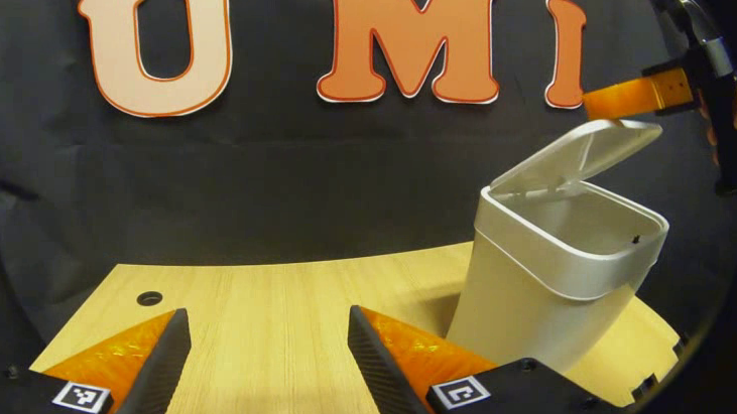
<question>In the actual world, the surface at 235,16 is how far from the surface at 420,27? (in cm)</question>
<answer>~31.2 cm</answer>
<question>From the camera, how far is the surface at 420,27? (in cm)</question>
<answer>The surface at 420,27 sits about 47.6 cm away.</answer>
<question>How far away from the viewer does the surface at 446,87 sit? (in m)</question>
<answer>The surface at 446,87 sits about 0.549 m away.</answer>
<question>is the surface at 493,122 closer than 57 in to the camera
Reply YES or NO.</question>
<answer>YES</answer>
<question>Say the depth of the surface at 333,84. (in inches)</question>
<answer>The surface at 333,84 sits about 19.4 in away.</answer>
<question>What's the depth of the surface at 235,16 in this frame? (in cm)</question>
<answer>Roughly 38.2 cm.</answer>
